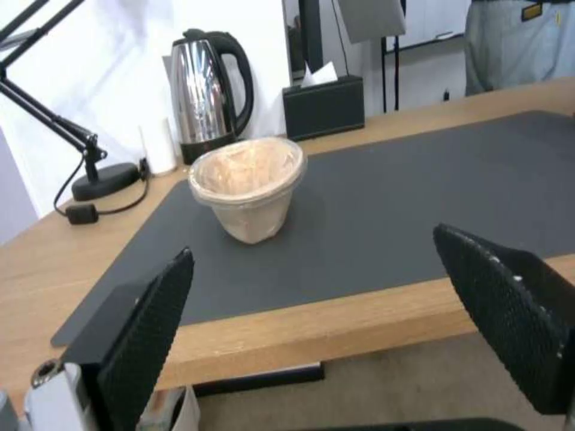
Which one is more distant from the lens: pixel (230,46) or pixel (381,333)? Pixel (230,46) is further.
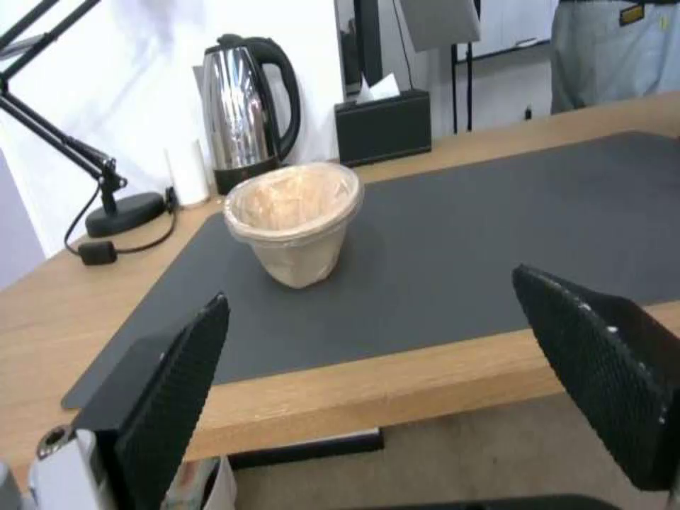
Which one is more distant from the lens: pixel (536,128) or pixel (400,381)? Pixel (536,128) is further.
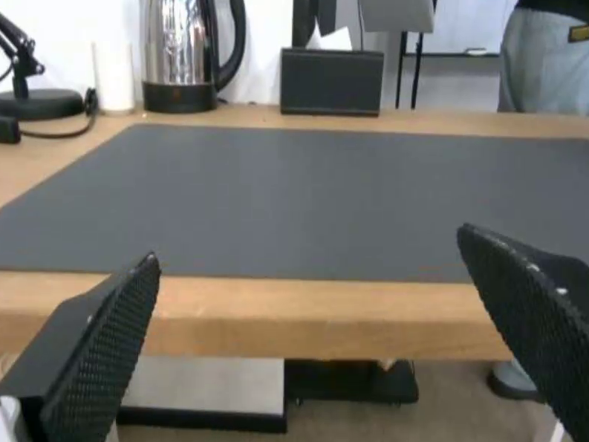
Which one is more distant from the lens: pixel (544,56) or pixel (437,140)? Pixel (544,56) is further.
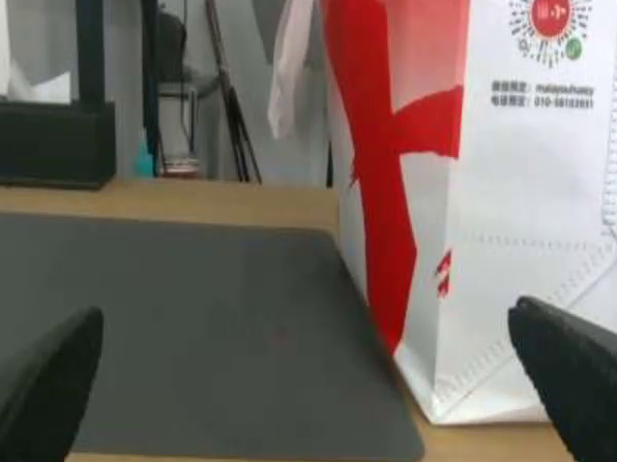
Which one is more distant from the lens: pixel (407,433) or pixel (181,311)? Pixel (181,311) is further.
